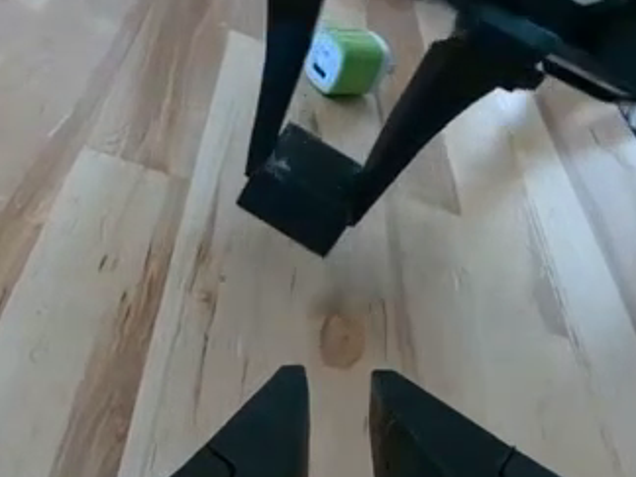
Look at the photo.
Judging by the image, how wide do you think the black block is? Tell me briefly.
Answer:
Around 3.2 cm, I'd say.
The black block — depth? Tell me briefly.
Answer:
About 20.4 cm from the camera.
